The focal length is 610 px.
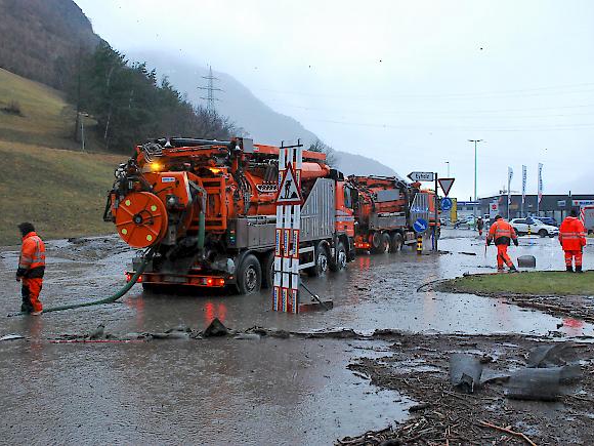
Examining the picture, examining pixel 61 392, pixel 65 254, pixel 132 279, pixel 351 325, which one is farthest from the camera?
pixel 65 254

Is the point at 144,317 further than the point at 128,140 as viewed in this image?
No

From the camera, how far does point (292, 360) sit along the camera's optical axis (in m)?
6.96

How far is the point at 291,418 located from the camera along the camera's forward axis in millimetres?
5086

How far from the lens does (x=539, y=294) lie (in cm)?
1214

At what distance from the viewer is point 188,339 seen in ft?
26.4

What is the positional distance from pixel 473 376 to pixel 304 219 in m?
9.48

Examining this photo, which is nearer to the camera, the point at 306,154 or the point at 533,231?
the point at 306,154

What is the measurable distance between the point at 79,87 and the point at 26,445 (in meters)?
65.6

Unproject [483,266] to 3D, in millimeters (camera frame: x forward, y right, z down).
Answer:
(19537, 6024, 1386)

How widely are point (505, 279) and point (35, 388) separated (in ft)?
36.5

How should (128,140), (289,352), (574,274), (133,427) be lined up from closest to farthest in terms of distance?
1. (133,427)
2. (289,352)
3. (574,274)
4. (128,140)

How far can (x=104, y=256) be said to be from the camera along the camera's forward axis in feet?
72.6

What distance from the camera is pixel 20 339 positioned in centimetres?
805

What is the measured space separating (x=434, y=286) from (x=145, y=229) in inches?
254

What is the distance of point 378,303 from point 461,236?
3285cm

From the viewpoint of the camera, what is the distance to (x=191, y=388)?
235 inches

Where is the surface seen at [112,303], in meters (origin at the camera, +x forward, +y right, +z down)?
(11.26, -3.43, 1.50)

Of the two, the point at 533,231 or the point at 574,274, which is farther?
the point at 533,231

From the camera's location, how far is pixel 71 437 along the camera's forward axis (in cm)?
467

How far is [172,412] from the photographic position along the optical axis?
5248mm

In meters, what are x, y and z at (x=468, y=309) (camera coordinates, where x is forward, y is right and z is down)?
(10.62, 3.01, 1.51)

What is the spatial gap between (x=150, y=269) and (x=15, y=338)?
4342 millimetres
